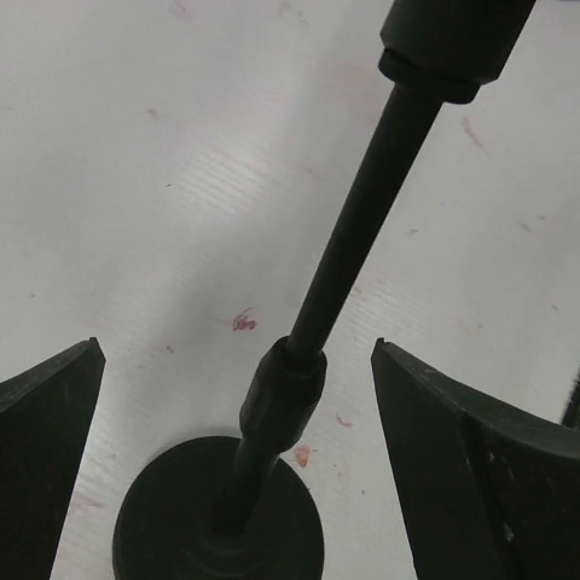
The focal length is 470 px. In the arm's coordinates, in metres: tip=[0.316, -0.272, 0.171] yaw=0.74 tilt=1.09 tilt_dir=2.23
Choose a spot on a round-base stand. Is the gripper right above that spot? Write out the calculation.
Round-base stand: at (166, 540)
Going straight down, the gripper lands at: (209, 376)
Error right in the picture: about -0.024 m
Error up in the picture: about -0.090 m
Picture right, in the arm's axes = (cos(yaw), sin(yaw)) = (cos(0.74), sin(0.74)) = (0.738, 0.674)
Picture up, in the arm's axes = (-sin(yaw), cos(yaw)) = (-0.674, 0.738)
Move = error right * picture right + error up * picture up = -0.024 * (0.738, 0.674) + (-0.090) * (-0.674, 0.738) = (0.043, -0.083) m
Goal = tip + move = (0.316, -0.272) + (0.043, -0.083) = (0.359, -0.355) m
Length of the move = sqrt(0.043^2 + (-0.083)^2) = 0.093 m
Lined up (within 0.02 m)? 0.093 >= 0.02, so no
